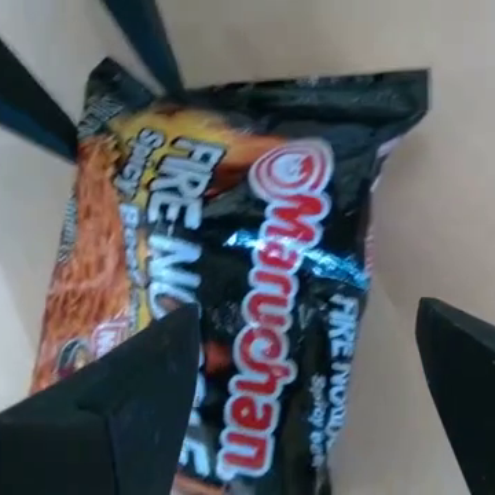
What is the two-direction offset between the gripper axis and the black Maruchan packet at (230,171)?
You'd move 2.0 cm left and 3.1 cm up.
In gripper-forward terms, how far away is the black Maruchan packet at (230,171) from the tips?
Around 2.7 cm forward.
